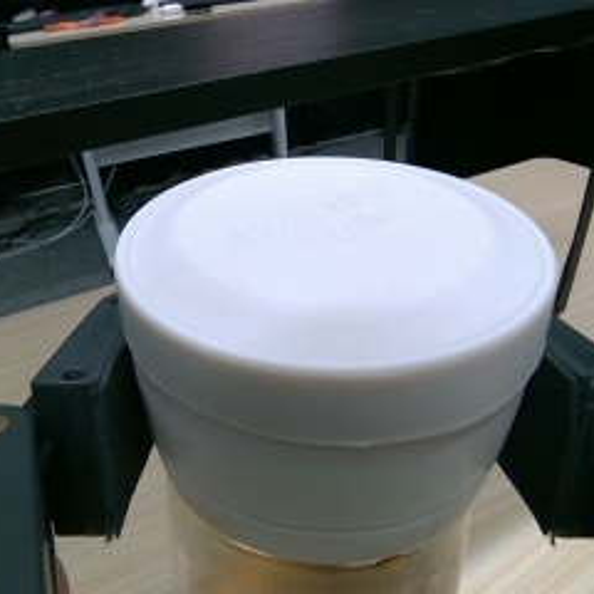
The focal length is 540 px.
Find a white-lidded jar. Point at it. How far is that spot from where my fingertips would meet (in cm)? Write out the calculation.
Where the fingertips would meet: pixel (313, 333), depth ~ 11.4 cm
White-lidded jar: pixel (335, 360), depth ~ 5.7 cm
Forward = object depth - fingertip depth = 5.7 - 11.4 = -5.7 cm
Right of the fingertips ~ -0.2 cm
Down from the fingertips ~ -0.1 cm
Distance = sqrt(forward**2 + right**2 + down**2) = sqrt((-5.7)**2 + (-0.2)**2 + (-0.1)**2) = 5.7 cm
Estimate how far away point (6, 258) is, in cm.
188.3
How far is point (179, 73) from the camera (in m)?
0.207
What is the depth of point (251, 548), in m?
0.074
